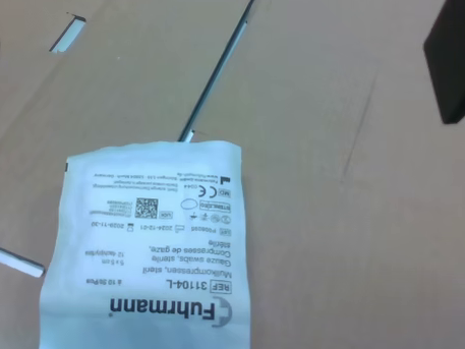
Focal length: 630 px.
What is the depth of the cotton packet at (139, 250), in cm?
22.8
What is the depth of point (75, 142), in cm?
28.9
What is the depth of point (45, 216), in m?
0.27
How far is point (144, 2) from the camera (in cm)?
35.2
